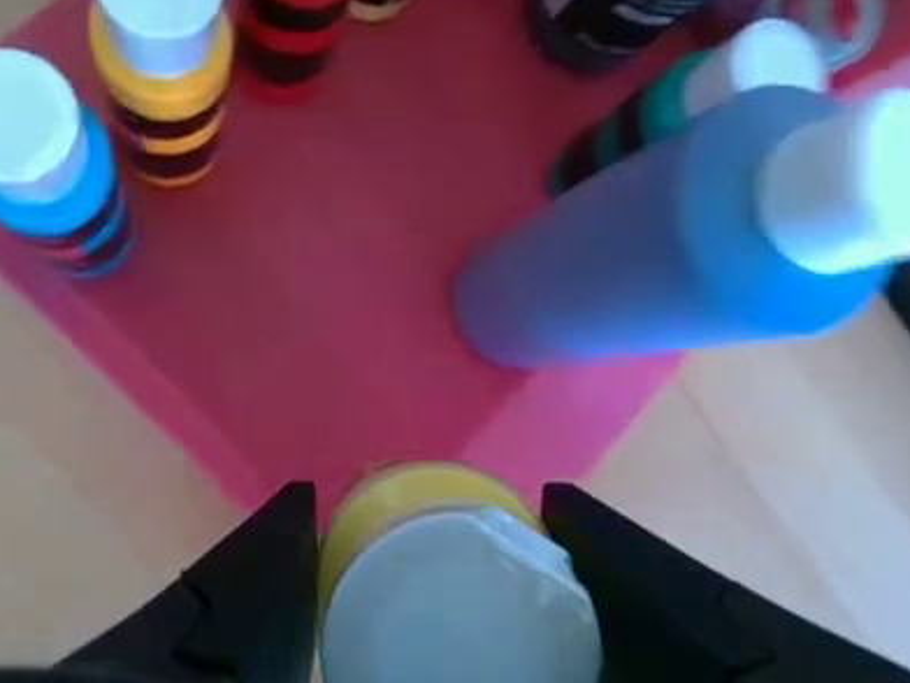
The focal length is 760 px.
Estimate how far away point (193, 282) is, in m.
0.26
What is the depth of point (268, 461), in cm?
25.9
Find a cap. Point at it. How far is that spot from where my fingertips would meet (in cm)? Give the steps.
Where the fingertips would meet: pixel (439, 517), depth ≈ 10.9 cm
Cap: pixel (883, 177), depth ≈ 11.7 cm
Ahead = object depth - fingertip depth = 11.7 - 10.9 = 0.8 cm
Right of the fingertips ≈ 7.0 cm
Down from the fingertips ≈ -5.1 cm
Straight-line distance = sqrt(ahead^2 + right^2 + down^2) = sqrt(0.8^2 + 7.0^2 + (-5.1)^2) = 8.7 cm
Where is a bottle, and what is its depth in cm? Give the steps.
Pixel: (727, 242)
Edge pixels: (673, 137), (784, 336)
Apparent size = sqrt((784 - 673)^2 + (336 - 137)^2) = 228 px
Physical size ≈ 4.5 cm
Depth = focal length * physical size / apparent size = 760 * 4.5 / 228 = 15.0 cm
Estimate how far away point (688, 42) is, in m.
0.28
